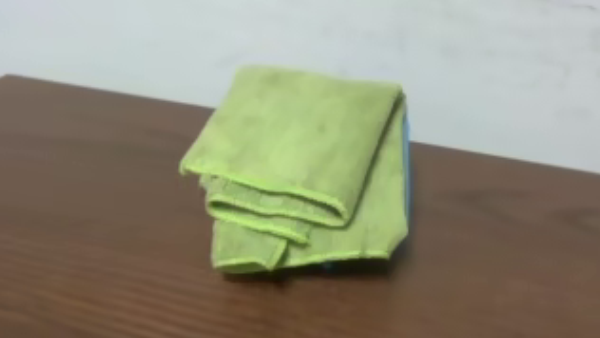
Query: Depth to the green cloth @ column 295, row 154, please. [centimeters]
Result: About 40.2 centimeters from the camera.
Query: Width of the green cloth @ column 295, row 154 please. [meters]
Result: Close to 0.146 meters.
